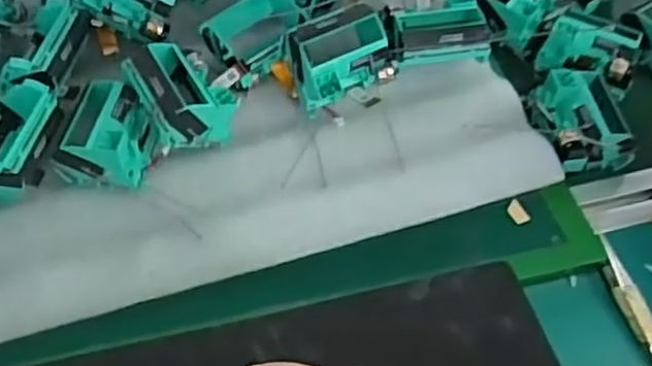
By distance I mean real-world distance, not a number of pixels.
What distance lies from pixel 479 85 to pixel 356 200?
0.135 meters

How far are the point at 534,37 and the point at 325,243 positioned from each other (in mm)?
252

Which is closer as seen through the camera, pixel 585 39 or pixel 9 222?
pixel 9 222

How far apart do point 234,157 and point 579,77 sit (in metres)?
0.248

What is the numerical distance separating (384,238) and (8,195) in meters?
0.237

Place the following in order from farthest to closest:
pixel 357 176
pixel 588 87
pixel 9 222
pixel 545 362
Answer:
pixel 588 87, pixel 357 176, pixel 9 222, pixel 545 362

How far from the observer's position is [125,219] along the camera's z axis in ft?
1.440

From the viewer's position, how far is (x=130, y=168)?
1.434 ft

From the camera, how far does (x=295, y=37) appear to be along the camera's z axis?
1.518 feet

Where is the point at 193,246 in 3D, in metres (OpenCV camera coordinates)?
(-0.082, 0.040, 0.437)

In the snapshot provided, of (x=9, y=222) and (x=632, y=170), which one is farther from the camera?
(x=632, y=170)

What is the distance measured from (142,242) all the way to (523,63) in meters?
0.319

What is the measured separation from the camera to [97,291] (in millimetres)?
426

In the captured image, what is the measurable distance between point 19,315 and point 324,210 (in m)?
0.198

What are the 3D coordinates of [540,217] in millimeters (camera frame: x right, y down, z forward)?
(137, 22, 476)

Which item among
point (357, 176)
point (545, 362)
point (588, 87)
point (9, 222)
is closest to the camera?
point (545, 362)

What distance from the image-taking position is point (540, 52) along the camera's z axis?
0.555 meters

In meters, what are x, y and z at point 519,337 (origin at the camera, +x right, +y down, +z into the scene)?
(0.101, 0.082, 0.387)

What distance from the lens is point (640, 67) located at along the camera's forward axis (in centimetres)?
57.4

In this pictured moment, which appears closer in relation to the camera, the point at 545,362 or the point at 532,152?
the point at 545,362

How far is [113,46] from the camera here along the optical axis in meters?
0.521

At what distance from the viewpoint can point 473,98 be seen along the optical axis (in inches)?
20.44

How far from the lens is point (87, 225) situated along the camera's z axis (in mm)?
435
